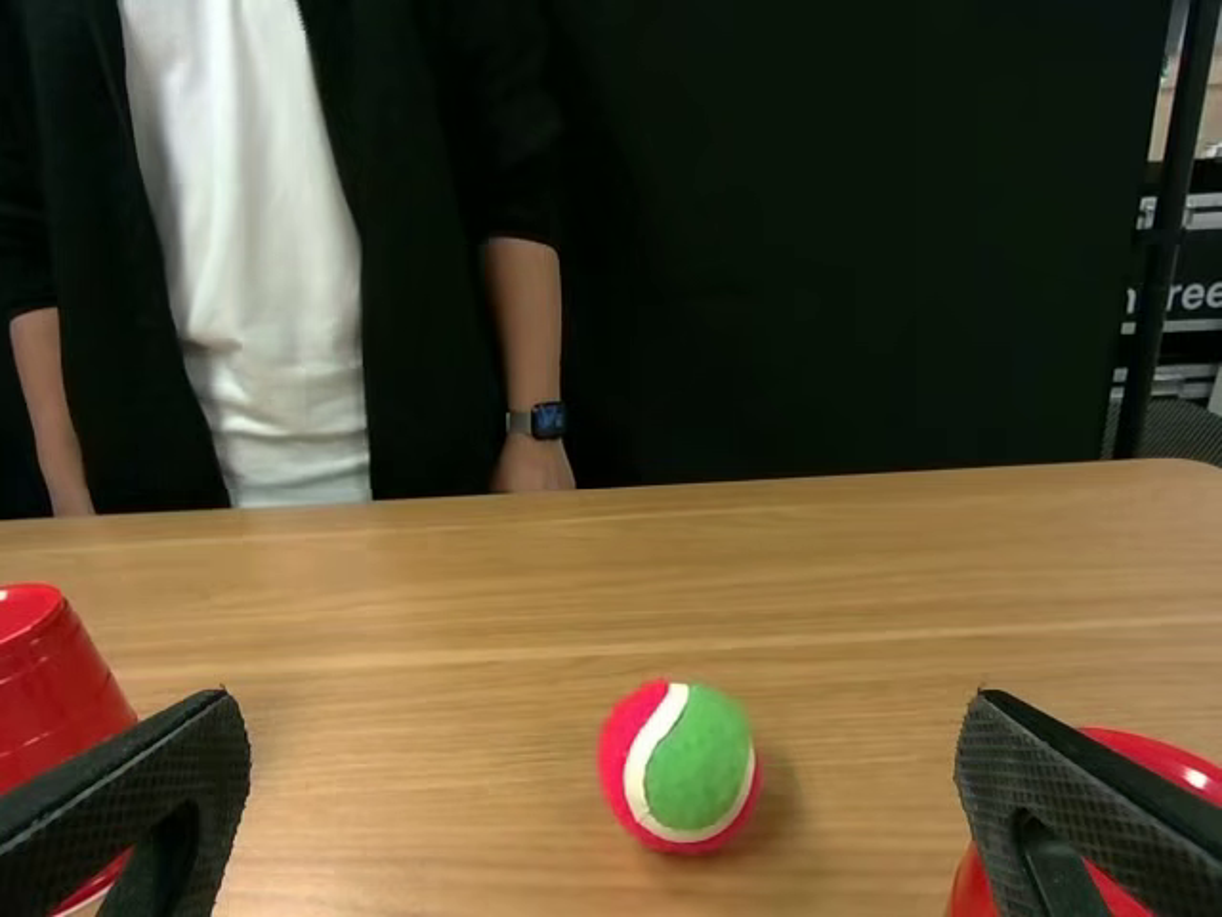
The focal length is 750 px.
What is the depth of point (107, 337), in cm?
65.8
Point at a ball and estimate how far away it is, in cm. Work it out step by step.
Pixel: (678, 767)
Edge pixels: (678, 682), (678, 854)
Size in the image = 854 - 682 = 172 px
Actual size ≈ 6.4 cm
Distance = focal length · actual size / size in the image = 750 · 6.4 / 172 = 27.9 cm
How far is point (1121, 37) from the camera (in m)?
0.713
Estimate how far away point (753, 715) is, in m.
0.371
